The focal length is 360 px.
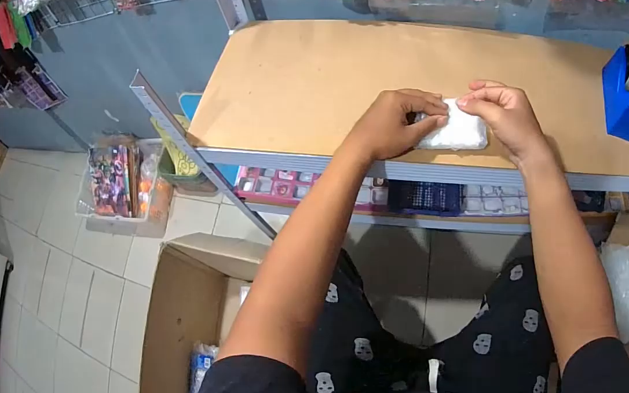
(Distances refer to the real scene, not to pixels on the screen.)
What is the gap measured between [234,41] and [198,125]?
189 millimetres

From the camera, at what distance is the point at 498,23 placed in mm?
543

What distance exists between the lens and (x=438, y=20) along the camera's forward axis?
0.580 metres

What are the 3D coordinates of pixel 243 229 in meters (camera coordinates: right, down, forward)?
(-0.267, 0.124, 1.313)

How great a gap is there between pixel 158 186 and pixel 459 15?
1206 millimetres

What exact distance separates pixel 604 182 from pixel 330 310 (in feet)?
1.697

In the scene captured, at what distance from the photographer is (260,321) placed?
34.3 cm

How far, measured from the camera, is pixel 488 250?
1.019 m

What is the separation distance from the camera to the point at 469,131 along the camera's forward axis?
0.447 meters

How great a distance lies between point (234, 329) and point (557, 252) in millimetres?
360

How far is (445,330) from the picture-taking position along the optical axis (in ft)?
3.285

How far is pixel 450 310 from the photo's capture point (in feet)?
3.451

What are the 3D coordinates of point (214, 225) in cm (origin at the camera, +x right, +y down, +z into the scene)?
(-38.8, 11.6, 133.3)

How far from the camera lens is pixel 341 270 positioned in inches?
26.83

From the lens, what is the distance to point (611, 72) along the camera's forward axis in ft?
1.398

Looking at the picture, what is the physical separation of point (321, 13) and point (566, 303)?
66.2 centimetres

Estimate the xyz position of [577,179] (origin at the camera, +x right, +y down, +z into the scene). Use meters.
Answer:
(0.403, -0.017, 0.444)

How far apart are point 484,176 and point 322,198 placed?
41.1cm
